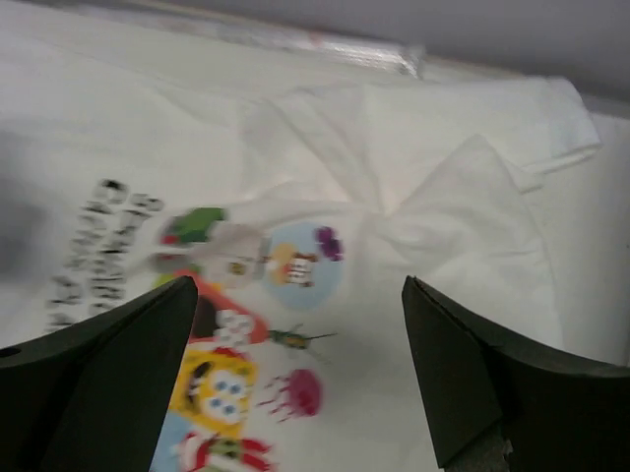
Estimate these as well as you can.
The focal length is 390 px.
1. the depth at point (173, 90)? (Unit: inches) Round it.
12 in.
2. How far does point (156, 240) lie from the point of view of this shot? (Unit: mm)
300 mm.
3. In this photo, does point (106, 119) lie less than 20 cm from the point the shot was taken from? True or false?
False.
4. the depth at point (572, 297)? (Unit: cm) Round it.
26 cm.
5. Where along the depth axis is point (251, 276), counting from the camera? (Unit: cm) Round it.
29 cm.
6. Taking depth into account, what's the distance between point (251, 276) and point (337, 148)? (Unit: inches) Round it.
5 in.
